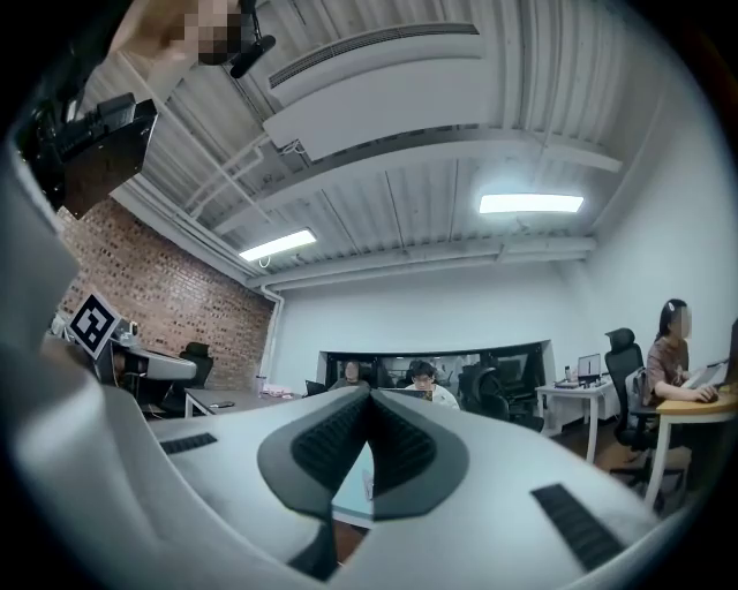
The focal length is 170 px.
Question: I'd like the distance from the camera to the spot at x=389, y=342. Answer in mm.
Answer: approx. 2326mm

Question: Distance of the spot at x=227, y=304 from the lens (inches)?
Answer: approx. 87.8in

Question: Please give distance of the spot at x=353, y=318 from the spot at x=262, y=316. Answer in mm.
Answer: approx. 1678mm

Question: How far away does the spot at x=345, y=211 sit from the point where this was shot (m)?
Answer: approx. 1.951m

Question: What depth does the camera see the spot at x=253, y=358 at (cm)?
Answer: approx. 250.3cm

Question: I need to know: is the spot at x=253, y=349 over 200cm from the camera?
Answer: yes

